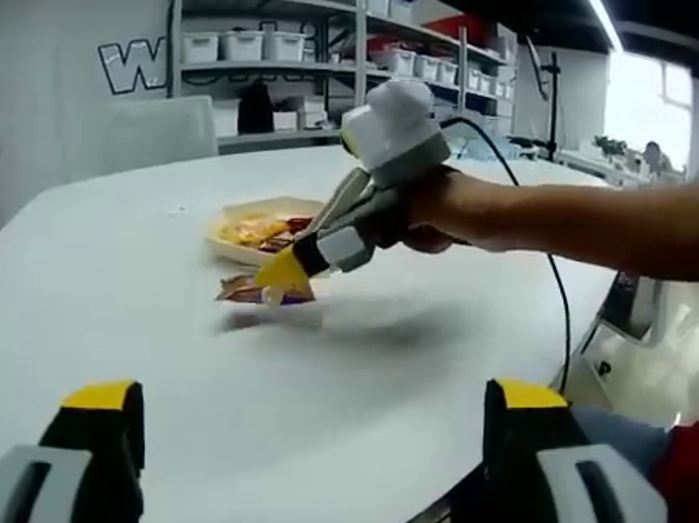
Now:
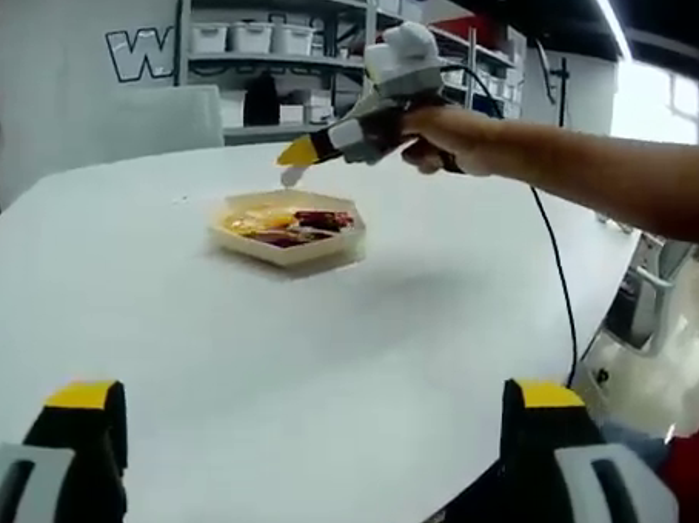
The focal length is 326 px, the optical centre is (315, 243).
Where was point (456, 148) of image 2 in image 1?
moved
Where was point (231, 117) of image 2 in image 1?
[225, 126]
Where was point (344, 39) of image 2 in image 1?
[335, 43]
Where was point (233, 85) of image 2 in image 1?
[226, 93]
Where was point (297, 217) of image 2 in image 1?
[292, 224]
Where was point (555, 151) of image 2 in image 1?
moved
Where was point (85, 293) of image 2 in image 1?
[88, 306]
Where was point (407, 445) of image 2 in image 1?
[403, 443]
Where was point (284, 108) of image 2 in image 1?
[277, 115]
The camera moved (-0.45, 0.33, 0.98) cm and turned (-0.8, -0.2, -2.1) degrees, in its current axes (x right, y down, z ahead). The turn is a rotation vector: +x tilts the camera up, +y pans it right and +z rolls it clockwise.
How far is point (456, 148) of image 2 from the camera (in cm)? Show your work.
Same point in image 1: it moved, so can't triangulate
Depth: about 27.1 cm
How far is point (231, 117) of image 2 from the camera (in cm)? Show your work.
Same point in image 1: (225, 126)
Lens distortion: too large to triangulate
Depth: about 232.4 cm
